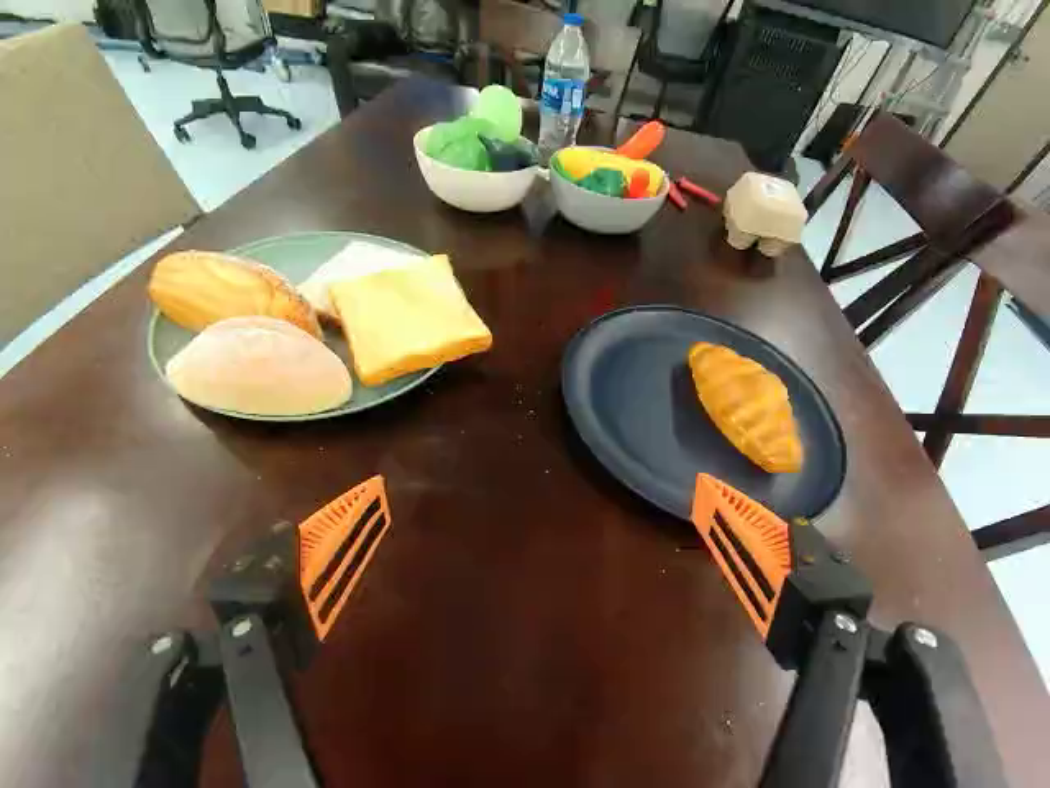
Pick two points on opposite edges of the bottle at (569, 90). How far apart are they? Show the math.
True span ≈ 6.3 cm
Edges: (542, 86), (586, 93)
Span in the image = √((586 − 542)² + (93 − 86)²) = 45 px
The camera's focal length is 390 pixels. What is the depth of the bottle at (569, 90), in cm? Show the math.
Distance = focal length × true span / span in the image = 390 × 6.3 / 45 = 54.6 cm
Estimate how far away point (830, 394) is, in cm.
40.4
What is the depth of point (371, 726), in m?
0.194
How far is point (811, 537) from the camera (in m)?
0.129
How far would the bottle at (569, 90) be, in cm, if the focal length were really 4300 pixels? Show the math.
Distance = focal length × true span / span in the image = 4300 × 6.3 / 45 = 602.0 cm
